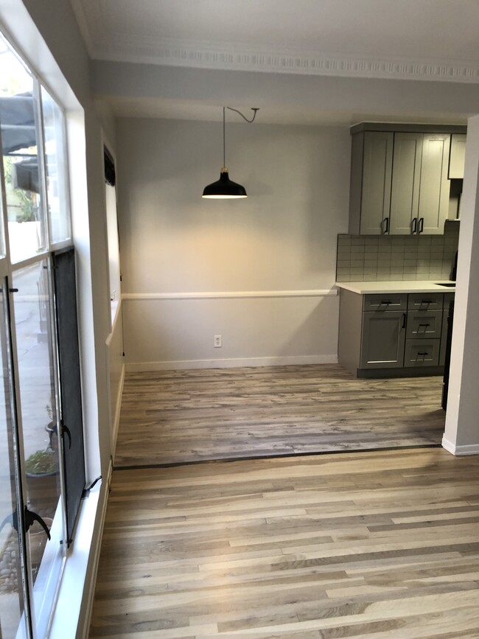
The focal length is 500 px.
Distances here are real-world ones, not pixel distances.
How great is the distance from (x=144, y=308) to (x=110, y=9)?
124 inches

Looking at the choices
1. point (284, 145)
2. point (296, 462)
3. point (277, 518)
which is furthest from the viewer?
point (284, 145)

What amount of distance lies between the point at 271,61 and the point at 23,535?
2.58m

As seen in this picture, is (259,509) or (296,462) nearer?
(259,509)

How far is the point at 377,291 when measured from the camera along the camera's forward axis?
15.9ft

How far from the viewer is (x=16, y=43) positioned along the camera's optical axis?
139cm

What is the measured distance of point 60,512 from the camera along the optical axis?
2068 mm

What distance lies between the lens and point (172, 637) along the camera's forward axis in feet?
6.23

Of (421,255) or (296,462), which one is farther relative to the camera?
(421,255)

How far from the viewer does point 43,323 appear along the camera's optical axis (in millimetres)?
1914

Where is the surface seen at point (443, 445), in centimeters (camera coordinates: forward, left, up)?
(356, -144, -89)

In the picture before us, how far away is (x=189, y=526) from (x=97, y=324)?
1.16 m

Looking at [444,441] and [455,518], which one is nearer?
[455,518]

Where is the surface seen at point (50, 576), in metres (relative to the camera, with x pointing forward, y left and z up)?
(1.83, 0.69, -0.94)

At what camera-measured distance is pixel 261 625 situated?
196cm

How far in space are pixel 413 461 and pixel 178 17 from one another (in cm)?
293

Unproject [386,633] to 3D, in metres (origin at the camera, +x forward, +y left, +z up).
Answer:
(1.92, -0.56, -1.20)

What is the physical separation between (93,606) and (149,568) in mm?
302

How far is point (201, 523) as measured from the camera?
263cm

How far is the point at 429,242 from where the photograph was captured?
5547mm

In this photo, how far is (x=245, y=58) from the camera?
2762mm

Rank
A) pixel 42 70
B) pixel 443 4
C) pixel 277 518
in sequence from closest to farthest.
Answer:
pixel 42 70, pixel 443 4, pixel 277 518

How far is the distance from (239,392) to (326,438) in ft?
3.89
